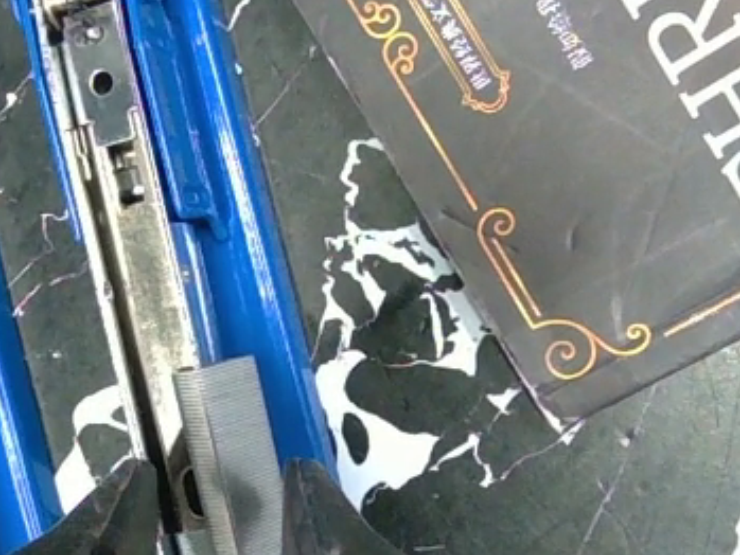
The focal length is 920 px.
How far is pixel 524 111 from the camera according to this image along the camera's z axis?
0.157m

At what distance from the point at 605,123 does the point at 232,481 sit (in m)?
0.083

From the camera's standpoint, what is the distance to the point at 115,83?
152 millimetres

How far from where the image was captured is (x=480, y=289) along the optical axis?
6.32 inches

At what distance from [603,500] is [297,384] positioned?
2.33 inches

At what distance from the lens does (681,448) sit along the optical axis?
0.545ft

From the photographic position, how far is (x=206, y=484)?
5.85 inches

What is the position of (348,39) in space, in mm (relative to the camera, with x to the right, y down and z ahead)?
(-4, -40, 160)

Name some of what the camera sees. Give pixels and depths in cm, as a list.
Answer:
- open blue stapler [179,106]: 15.4 cm

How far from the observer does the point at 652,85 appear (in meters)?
0.154

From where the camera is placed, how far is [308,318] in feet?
0.576

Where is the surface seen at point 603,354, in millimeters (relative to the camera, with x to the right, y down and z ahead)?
(38, 13, 158)

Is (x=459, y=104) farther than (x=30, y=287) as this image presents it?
No

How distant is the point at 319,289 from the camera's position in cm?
17.5

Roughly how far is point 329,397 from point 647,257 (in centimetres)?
6.2
